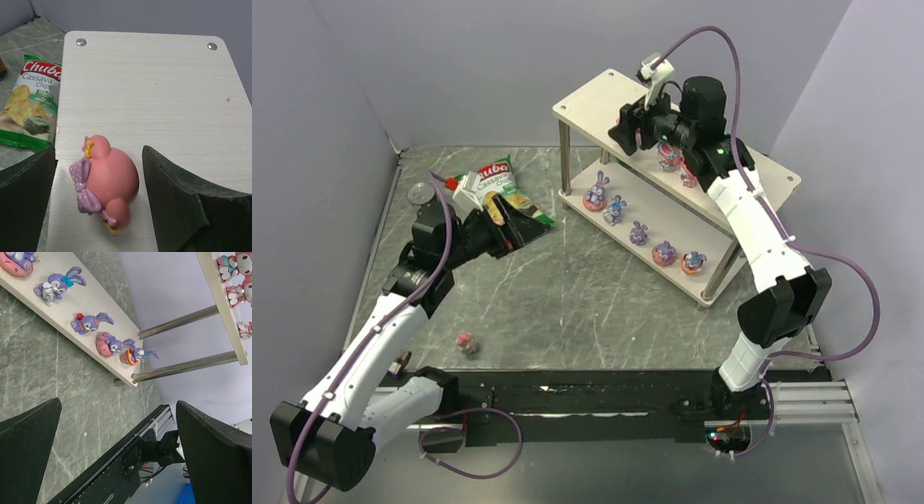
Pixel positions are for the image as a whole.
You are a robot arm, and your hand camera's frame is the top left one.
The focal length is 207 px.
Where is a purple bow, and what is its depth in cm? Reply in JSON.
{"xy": [86, 198], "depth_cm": 11.3}
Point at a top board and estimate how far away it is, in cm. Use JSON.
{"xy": [155, 89], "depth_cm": 21.6}
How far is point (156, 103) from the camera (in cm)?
20.8
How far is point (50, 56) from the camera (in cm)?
68.8
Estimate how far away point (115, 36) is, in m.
0.248
